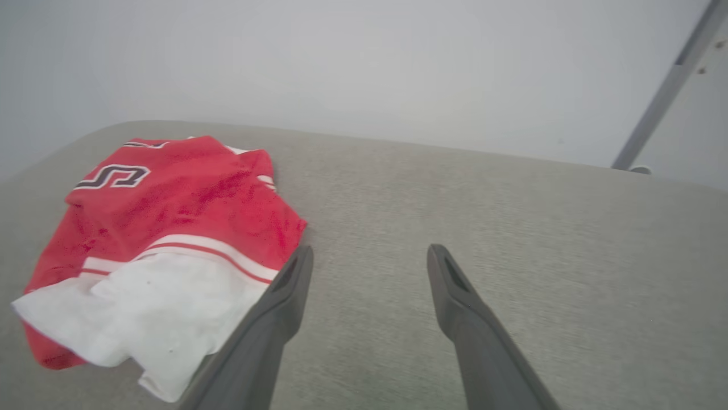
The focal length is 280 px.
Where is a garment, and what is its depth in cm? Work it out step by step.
Location: (178, 197)
Endpoints: (63, 216), (291, 208)
Size in pixels = sqrt((291 - 63)**2 + (216 - 208)**2) = 228 px
Real size ~ 18.5 cm
Distance = focal length * real size / size in pixels = 280 * 18.5 / 228 = 22.7 cm
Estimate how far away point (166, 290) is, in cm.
18.6
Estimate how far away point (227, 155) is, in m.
0.260
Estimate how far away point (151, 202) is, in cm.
22.0
